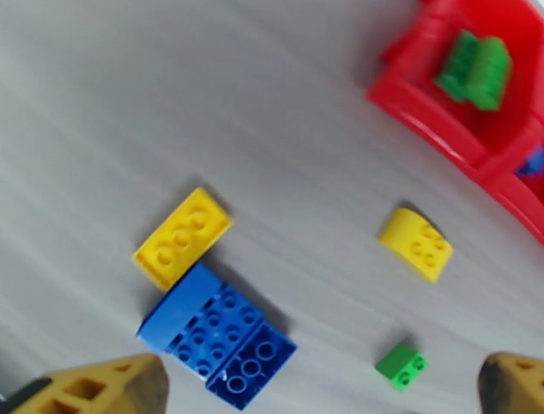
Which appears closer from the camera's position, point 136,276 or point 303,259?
point 136,276

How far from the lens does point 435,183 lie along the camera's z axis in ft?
0.917

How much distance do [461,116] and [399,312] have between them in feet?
0.596

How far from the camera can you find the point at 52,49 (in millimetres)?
214

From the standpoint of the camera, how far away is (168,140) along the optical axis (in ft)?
0.772

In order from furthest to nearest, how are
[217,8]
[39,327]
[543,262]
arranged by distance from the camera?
[543,262] → [217,8] → [39,327]

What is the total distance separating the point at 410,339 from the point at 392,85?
205 mm

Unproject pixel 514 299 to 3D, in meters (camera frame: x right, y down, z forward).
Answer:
(0.250, 0.098, 0.301)

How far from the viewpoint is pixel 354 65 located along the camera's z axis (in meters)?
0.266

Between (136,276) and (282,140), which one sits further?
(282,140)

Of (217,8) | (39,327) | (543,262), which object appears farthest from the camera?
(543,262)

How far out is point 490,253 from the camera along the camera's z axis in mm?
293

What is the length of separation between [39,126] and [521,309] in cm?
48.0

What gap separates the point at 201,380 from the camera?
235mm

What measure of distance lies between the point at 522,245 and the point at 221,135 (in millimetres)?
314

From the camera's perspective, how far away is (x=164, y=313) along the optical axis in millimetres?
202

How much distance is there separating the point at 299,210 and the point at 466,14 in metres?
0.261

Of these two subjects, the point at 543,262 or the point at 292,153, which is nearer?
the point at 292,153

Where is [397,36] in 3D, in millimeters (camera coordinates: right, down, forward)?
(107, -152, 277)

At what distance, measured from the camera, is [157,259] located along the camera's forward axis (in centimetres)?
22.2

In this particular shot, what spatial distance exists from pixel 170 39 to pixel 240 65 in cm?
5.8

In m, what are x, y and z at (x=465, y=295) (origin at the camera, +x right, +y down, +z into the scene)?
(0.175, 0.082, 0.285)

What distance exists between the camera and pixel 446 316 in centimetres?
28.0
